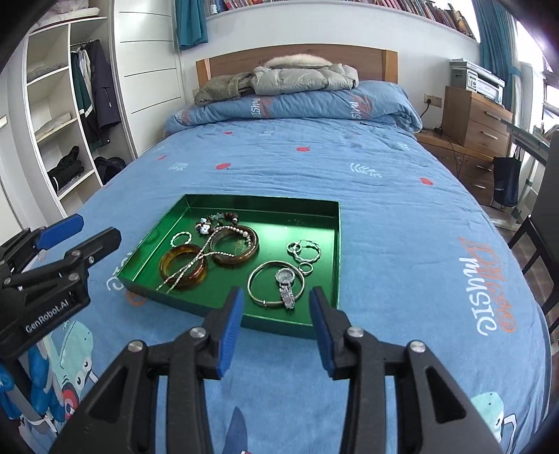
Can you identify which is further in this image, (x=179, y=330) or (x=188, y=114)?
(x=188, y=114)

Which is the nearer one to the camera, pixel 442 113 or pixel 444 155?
pixel 444 155

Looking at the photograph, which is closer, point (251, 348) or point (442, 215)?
point (251, 348)

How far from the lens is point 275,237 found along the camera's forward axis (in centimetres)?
33.3

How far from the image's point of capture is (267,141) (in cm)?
72.9

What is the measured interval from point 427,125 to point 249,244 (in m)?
1.815

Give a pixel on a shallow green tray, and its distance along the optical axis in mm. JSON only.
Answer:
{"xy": [262, 201], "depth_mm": 372}

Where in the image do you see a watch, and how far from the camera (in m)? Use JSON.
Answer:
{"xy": [285, 276], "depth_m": 0.266}

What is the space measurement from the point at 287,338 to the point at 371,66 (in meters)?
1.691

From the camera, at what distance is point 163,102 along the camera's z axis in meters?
1.320

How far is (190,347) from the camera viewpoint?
0.219 feet

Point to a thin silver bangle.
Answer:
(253,279)

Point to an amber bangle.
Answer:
[166,262]

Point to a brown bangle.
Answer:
[253,244]

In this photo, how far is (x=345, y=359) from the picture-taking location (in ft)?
0.222

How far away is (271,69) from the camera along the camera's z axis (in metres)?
0.976

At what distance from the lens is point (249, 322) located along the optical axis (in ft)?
0.685

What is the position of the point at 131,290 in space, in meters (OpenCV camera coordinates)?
(-0.216, 0.082, 0.259)

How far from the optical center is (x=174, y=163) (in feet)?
2.160

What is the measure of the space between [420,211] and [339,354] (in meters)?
0.409

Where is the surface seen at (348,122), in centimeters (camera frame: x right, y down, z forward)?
(36.6, -58.1, 94.9)

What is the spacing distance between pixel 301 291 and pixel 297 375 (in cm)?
10.2
